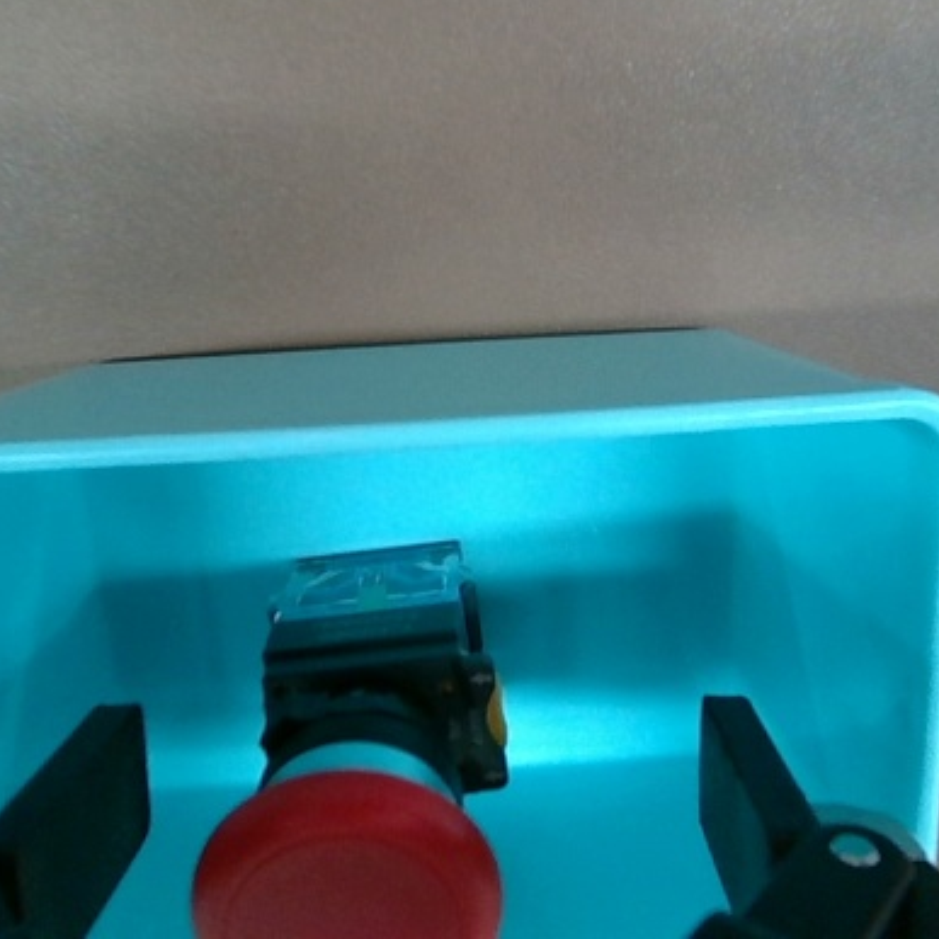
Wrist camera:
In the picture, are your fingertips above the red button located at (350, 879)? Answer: yes
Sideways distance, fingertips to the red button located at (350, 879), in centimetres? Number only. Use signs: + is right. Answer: -0.5
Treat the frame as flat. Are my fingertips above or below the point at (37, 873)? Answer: above
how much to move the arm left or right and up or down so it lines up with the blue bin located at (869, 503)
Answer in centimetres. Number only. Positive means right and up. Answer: [6.3, 4.6]
